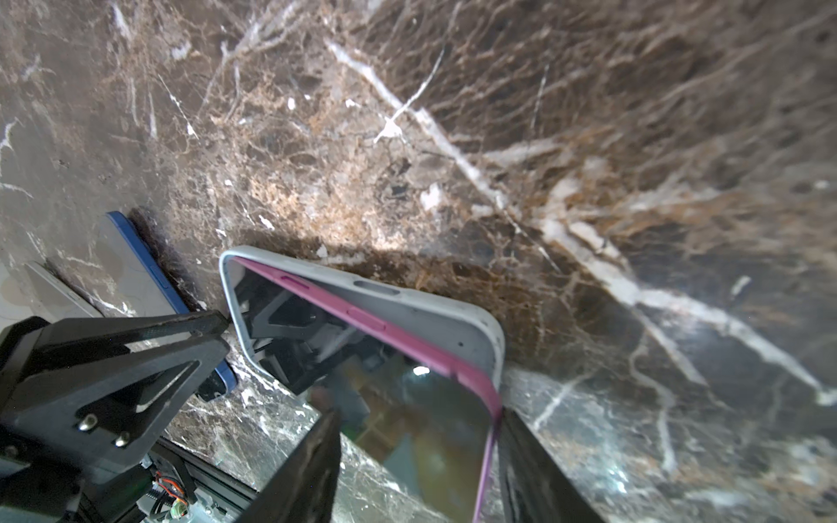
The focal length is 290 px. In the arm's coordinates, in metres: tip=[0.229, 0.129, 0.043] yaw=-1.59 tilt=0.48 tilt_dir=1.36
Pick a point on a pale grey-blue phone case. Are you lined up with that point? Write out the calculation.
Pale grey-blue phone case: pixel (430, 317)
Spot straight below the gripper: (452, 359)
Offset right in the image ~ -0.006 m
Offset up in the image ~ 0.022 m
Image right, in the arm's axes = (cos(yaw), sin(yaw)) = (cos(-1.59), sin(-1.59)) = (-0.019, -1.000)
Image up, in the arm's axes = (-sin(yaw), cos(yaw)) = (1.000, -0.019)
Move = offset right * image right + offset up * image up = -0.006 * (-0.019, -1.000) + 0.022 * (1.000, -0.019) = (0.022, 0.006) m
Target = tip + move = (0.229, 0.129) + (0.022, 0.006) = (0.251, 0.135) m
Distance to move = sqrt(0.022**2 + 0.006**2) = 0.023 m
Lined up (within 0.02 m)? 0.023 >= 0.02, so no
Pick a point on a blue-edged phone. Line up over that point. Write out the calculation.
Blue-edged phone: pixel (149, 271)
Spot straight below the gripper: (452, 359)
Offset right in the image ~ -0.218 m
Offset up in the image ~ -0.001 m
Image right, in the arm's axes = (cos(yaw), sin(yaw)) = (cos(-1.59), sin(-1.59)) = (-0.019, -1.000)
Image up, in the arm's axes = (-sin(yaw), cos(yaw)) = (1.000, -0.019)
Move = offset right * image right + offset up * image up = -0.218 * (-0.019, -1.000) + (-0.001) * (1.000, -0.019) = (0.003, 0.218) m
Target = tip + move = (0.229, 0.129) + (0.003, 0.218) = (0.232, 0.347) m
Distance to move = sqrt(0.003**2 + 0.218**2) = 0.218 m
Lined up before moving (within 0.02 m)? 0.218 >= 0.02, so no
